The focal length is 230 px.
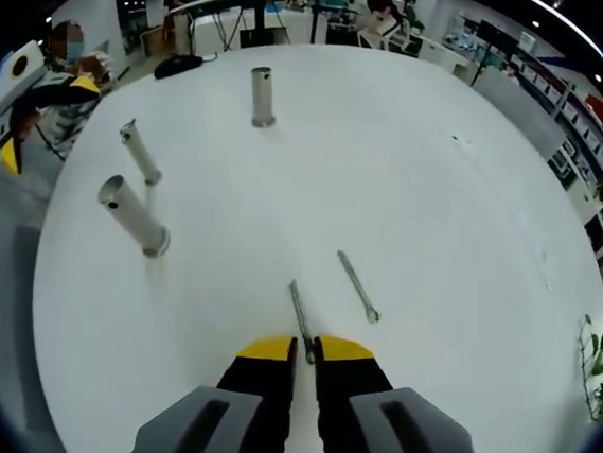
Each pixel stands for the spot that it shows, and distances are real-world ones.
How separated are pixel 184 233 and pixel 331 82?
31.7 centimetres

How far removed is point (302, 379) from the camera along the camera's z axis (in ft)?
0.349

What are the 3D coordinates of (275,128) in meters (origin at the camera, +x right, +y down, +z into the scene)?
(-0.027, -0.103, 0.220)

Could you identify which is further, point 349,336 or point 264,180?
point 264,180

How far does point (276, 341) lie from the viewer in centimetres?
10.2

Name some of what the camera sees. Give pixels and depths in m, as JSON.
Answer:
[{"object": "cotter pin", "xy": [300, 310], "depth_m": 0.128}]

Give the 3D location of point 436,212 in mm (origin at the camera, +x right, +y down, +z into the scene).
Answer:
(123, -14, 179)

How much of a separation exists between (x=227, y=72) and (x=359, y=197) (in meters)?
0.343

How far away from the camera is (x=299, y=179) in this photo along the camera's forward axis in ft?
0.599

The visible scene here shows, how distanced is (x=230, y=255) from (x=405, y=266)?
123mm

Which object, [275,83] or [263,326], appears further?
[275,83]

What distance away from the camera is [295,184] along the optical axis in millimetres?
180

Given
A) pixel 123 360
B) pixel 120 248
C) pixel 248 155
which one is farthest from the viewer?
pixel 248 155

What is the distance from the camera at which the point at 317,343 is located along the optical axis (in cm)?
10.3

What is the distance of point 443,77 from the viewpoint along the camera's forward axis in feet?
1.667

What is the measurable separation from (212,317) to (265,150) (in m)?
0.151

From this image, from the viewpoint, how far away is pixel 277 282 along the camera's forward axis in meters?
0.136

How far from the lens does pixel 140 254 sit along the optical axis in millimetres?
137
